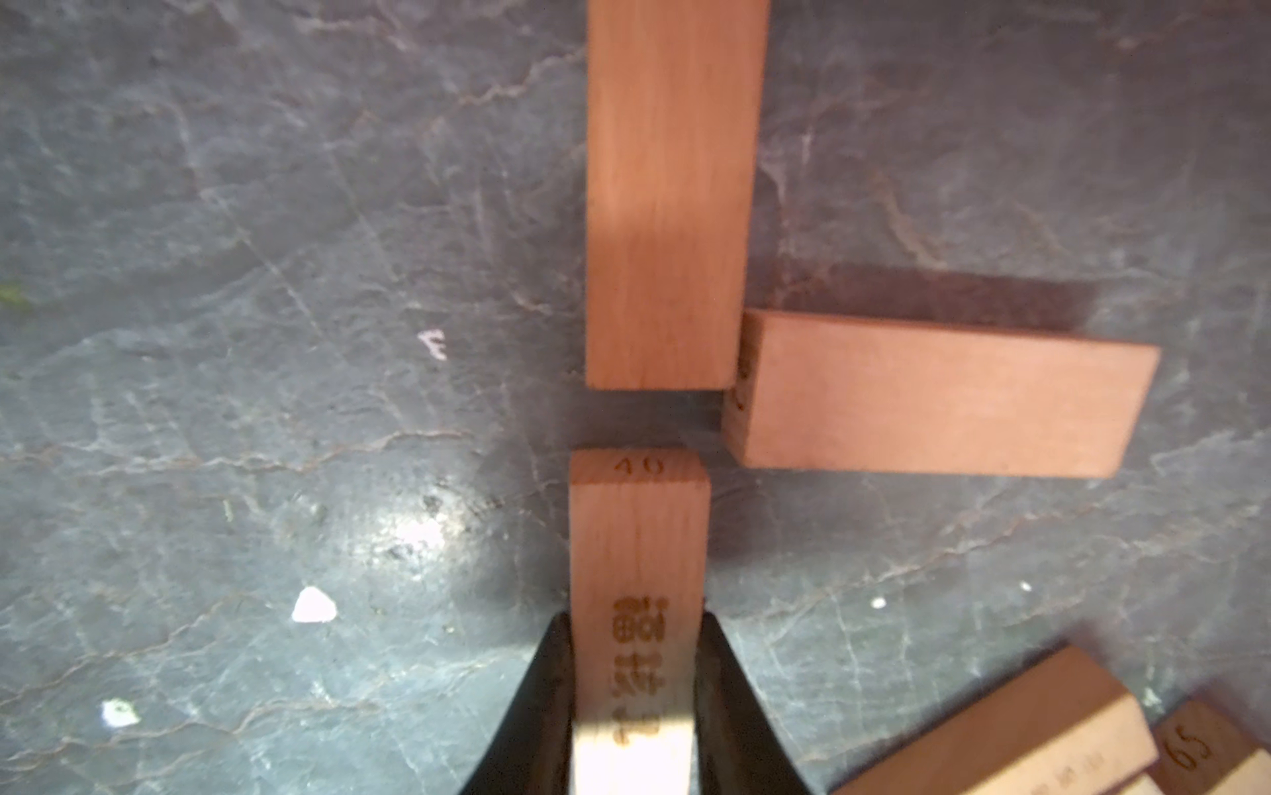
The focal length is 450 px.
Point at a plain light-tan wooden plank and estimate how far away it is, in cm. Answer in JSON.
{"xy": [670, 206], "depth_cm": 6.7}
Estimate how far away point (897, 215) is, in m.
0.09
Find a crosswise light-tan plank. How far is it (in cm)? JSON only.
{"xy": [942, 396], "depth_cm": 7.9}
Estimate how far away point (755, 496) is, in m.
0.10
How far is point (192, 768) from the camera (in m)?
0.10
